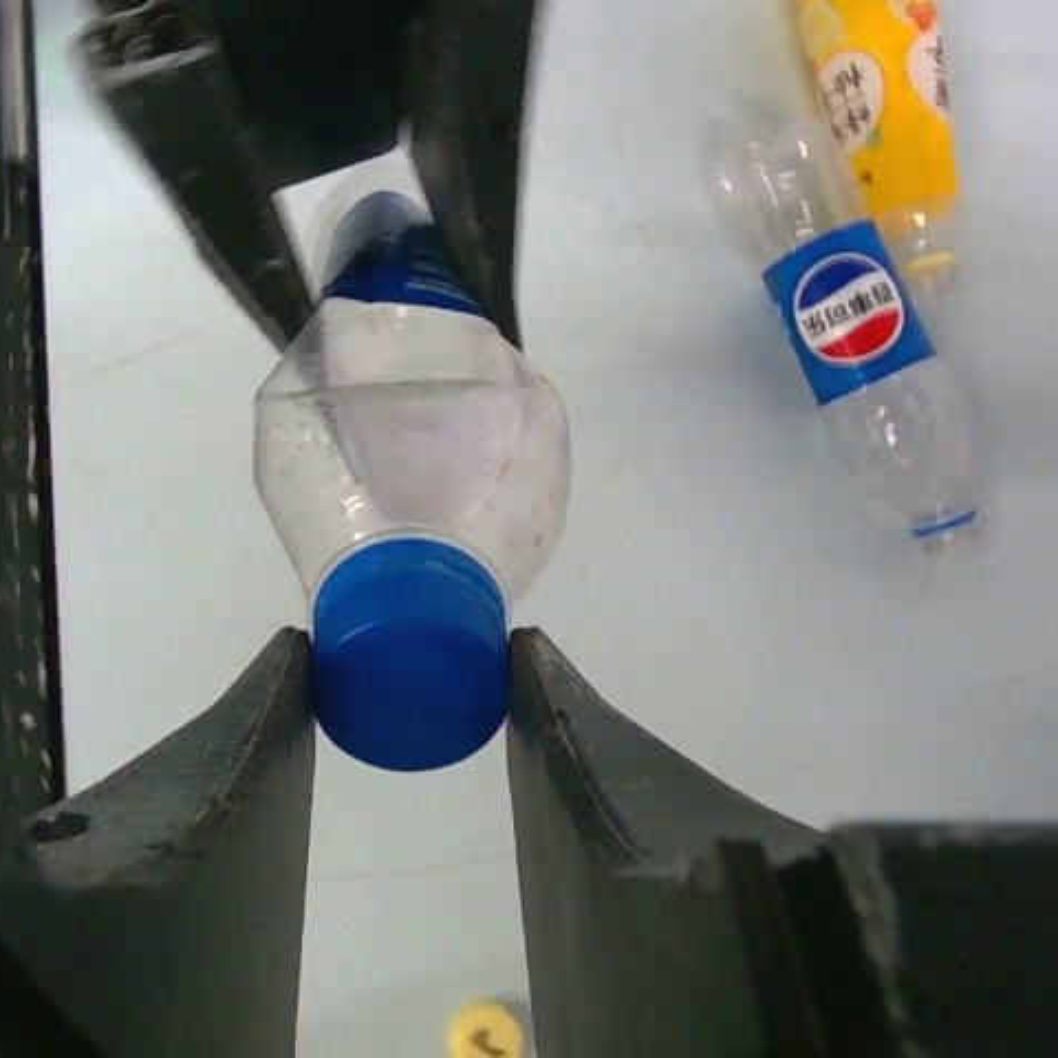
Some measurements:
Using top-left origin pixel coordinates, which of the yellow-orange plastic bottle at x=884, y=111 or the blue cap at x=411, y=649 has the minimum vertical coordinate?
Answer: the yellow-orange plastic bottle
Which of the yellow-orange plastic bottle at x=884, y=111 or the blue cap at x=411, y=649 leaves more empty space between itself and the bottom of the image?
Answer: the yellow-orange plastic bottle
If the arm must approach the blue cap at x=411, y=649 from the side without crossing over the yellow-orange plastic bottle at x=884, y=111 in the image, should it come from the right or left?
Answer: left
Would a leftward swipe starting at the blue cap at x=411, y=649, as seen by the camera, head toward the yellow-orange plastic bottle at x=884, y=111?
Answer: no
